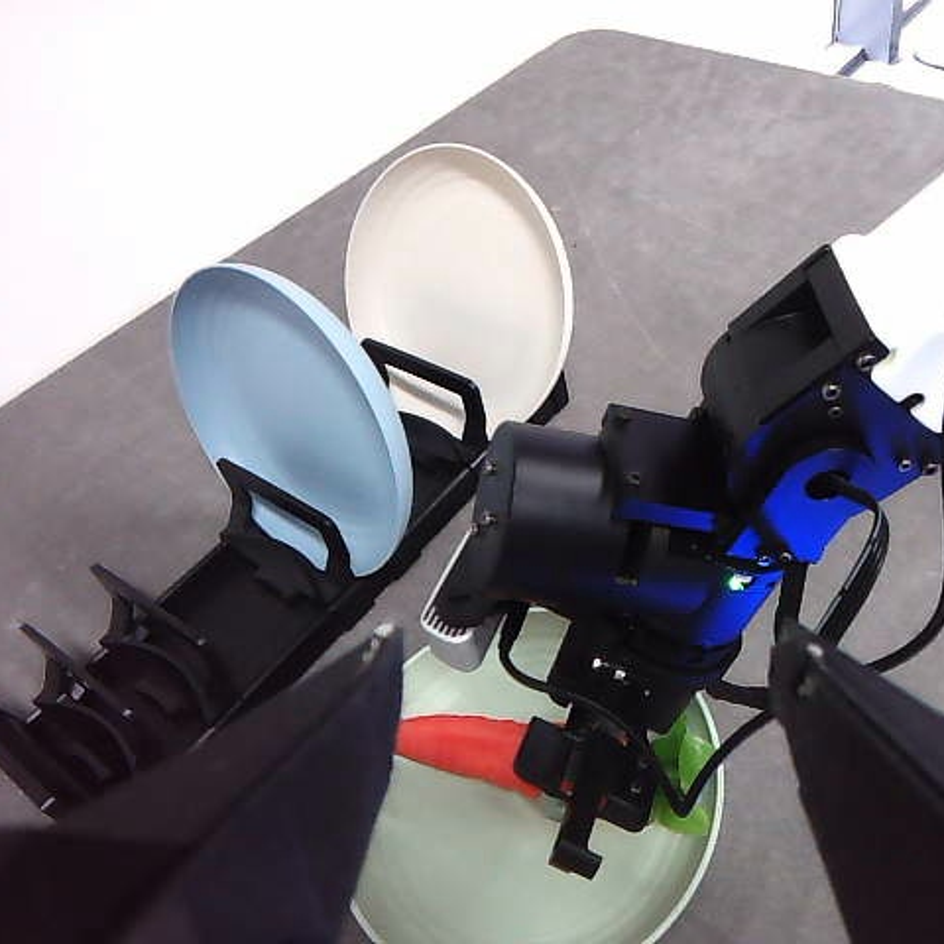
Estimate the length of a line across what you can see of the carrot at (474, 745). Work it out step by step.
Real size ≈ 2.8 cm
Endpoints: (465, 775), (483, 717)
Size in the image = √((483 - 465)² + (775 - 717)²) = 61 px
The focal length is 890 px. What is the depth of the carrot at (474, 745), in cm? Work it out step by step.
Distance from the camera = focal length · real size / size in the image = 890 · 2.8 / 61 = 40.9 cm
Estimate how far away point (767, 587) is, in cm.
32.4
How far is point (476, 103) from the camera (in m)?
1.02
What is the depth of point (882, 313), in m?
0.26
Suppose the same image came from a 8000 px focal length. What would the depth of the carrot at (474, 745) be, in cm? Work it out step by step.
Distance from the camera = focal length · real size / size in the image = 8000 · 2.8 / 61 = 367.2 cm
